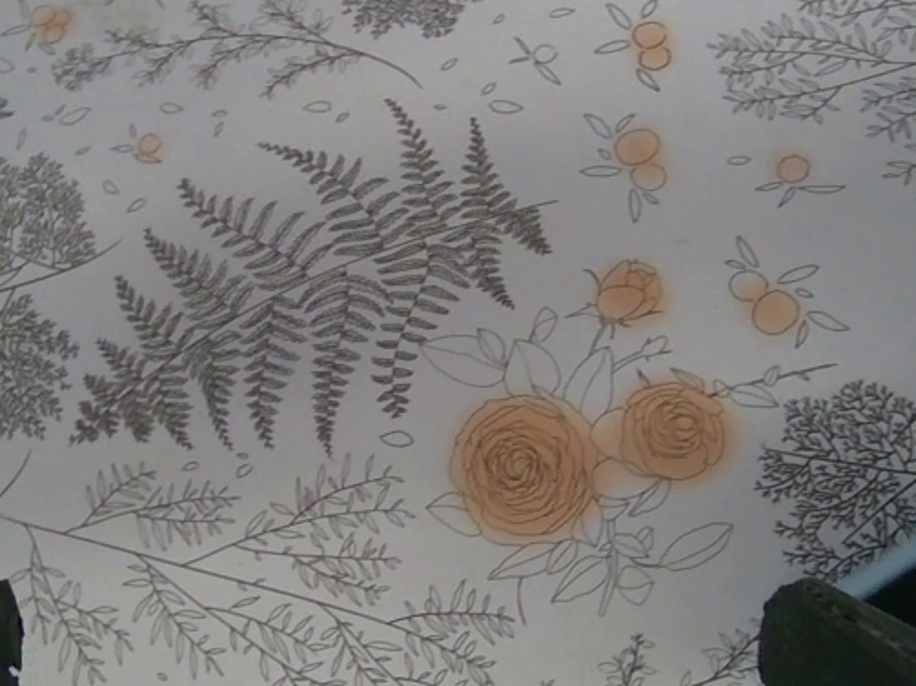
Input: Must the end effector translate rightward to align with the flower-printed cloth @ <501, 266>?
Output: yes
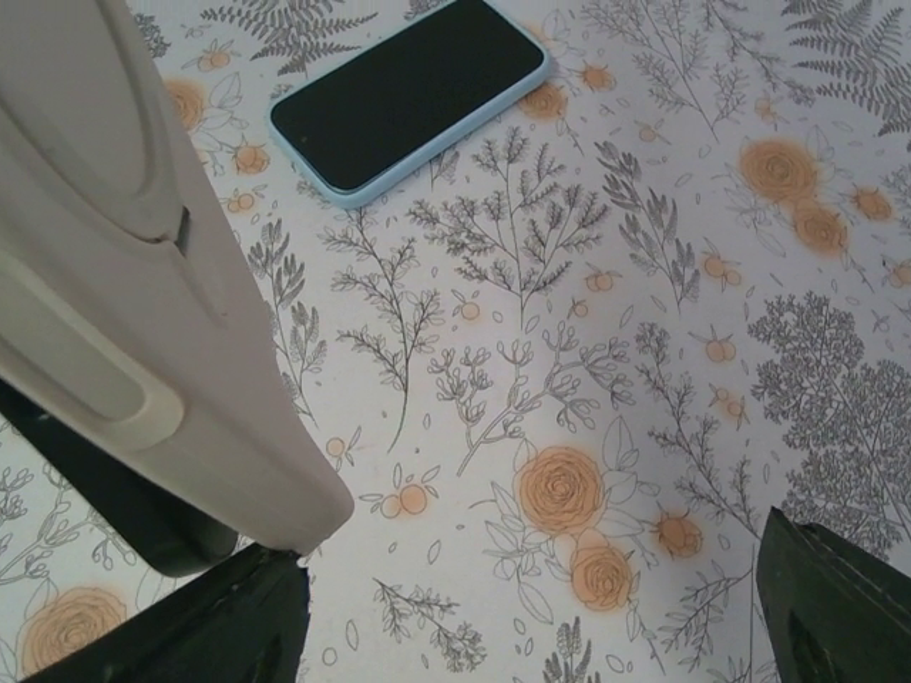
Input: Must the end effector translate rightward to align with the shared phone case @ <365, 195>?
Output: no
